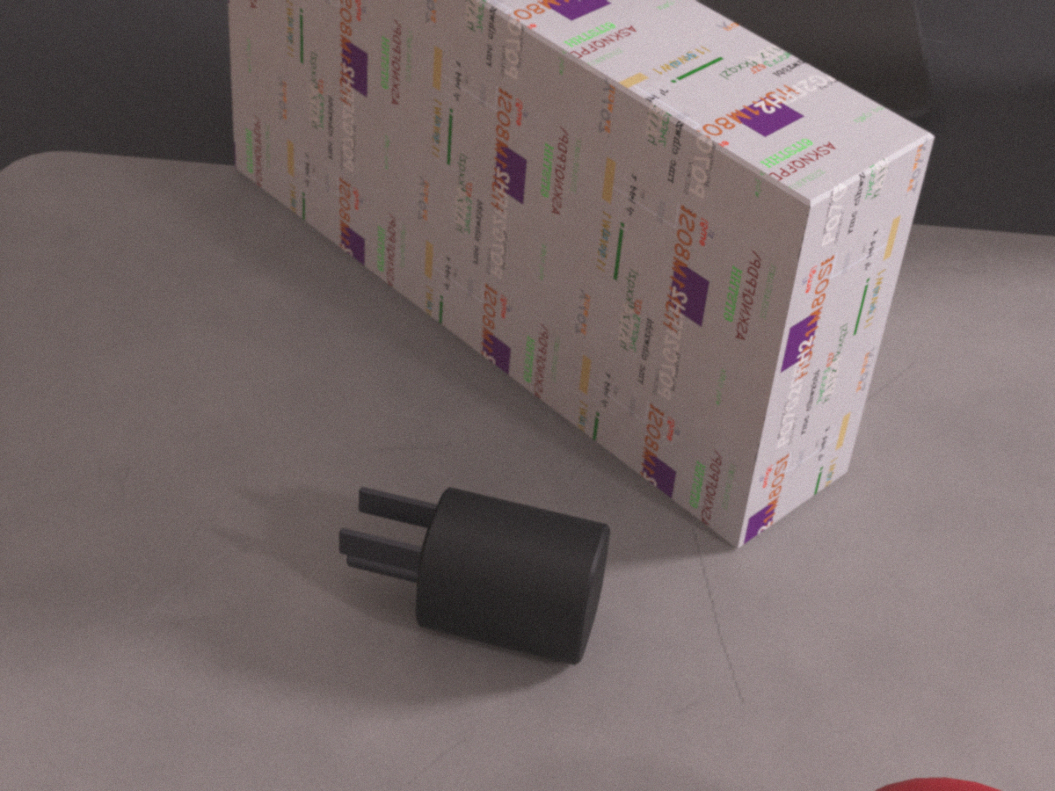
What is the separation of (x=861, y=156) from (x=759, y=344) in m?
0.044

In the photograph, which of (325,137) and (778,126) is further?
(325,137)

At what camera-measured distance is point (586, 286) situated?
1.364 ft

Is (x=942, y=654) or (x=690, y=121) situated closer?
(x=690, y=121)

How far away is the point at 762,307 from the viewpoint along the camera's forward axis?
0.375 metres

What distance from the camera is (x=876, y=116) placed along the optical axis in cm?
37.7

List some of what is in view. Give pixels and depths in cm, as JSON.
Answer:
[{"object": "charger", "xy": [491, 569], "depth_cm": 37.2}]

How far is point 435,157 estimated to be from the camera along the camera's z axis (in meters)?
0.438

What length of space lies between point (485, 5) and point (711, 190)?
0.069m

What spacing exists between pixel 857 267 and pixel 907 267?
0.405 ft

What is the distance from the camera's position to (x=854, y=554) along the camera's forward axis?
0.419m

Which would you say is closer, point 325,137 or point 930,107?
point 325,137

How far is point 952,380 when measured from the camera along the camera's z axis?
0.466m

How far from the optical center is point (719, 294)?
38.3 centimetres

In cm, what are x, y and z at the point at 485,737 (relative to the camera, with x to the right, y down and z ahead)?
(-0.8, 6.9, 37.3)

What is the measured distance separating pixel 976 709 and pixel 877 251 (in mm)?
98

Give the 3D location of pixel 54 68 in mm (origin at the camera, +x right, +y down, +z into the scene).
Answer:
(-139, -96, 544)

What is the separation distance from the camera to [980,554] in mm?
421
